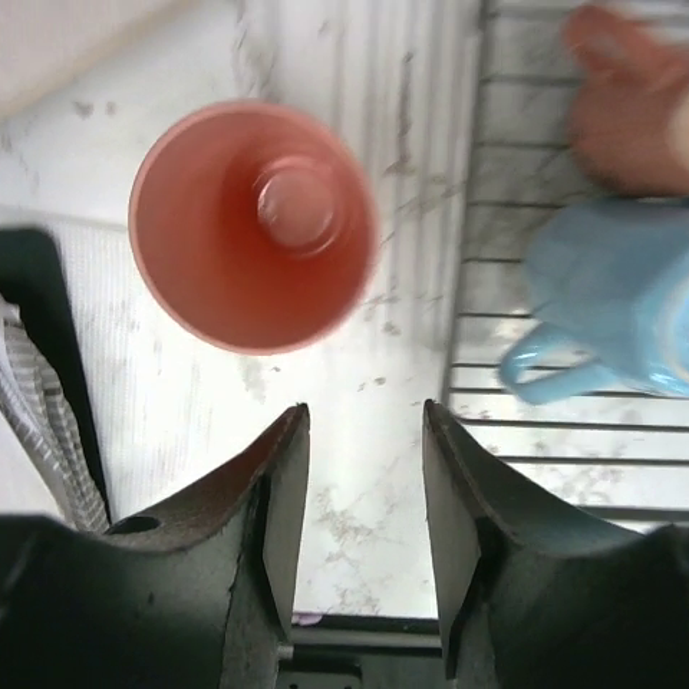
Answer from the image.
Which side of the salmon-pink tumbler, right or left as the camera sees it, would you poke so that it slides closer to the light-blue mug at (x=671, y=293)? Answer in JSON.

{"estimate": "left"}

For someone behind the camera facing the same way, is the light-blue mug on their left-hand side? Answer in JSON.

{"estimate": "no"}

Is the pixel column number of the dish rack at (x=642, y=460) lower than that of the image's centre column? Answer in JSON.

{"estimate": "no"}

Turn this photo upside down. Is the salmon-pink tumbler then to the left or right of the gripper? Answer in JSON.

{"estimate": "right"}

